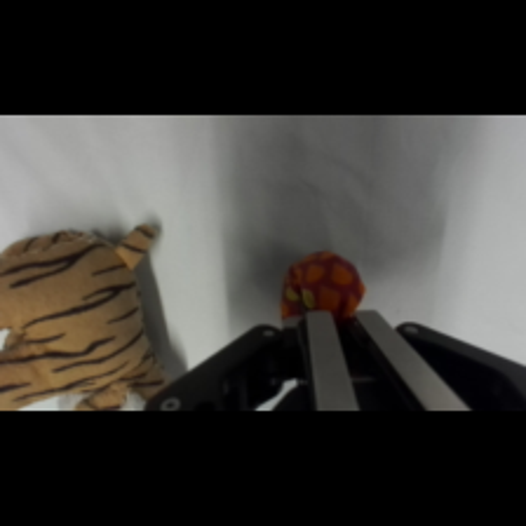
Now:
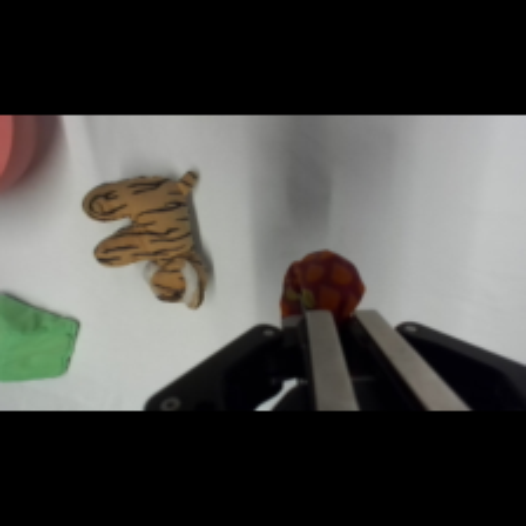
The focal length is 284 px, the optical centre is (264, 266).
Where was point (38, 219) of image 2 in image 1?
out of view
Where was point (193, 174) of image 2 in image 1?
[148, 229]
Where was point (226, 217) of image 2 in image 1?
[208, 295]
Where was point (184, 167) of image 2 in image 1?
[135, 216]
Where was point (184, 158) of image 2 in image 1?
[135, 200]
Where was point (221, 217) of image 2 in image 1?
[200, 294]
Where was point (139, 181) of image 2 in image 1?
[29, 261]
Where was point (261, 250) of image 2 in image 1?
hidden
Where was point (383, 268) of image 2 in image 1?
hidden
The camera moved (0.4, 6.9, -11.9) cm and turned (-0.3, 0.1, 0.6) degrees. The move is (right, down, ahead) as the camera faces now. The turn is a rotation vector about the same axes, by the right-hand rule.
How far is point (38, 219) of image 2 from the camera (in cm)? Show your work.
Same point in image 1: out of view, so can't triangulate
Depth by eye: about 30.0 cm
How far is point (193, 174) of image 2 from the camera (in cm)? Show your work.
Same point in image 1: (148, 229)
Lens distortion: small
Corrected for the turn = (148, 229) rotated by (0.3, -0.1, -0.6) degrees = (147, 229)
Shift in y = 229 - 174 = 55 px
Pixels from centre = 229 - 266 = -37 px
Depth = (focal length * move down - pixels from centre * move ahead) / shift = (284 * 6.9 - (-37) * (-11.9)) / 55 = (1959.6 - 440.3) / 55 = 1519.3 / 55 = 27.6 cm
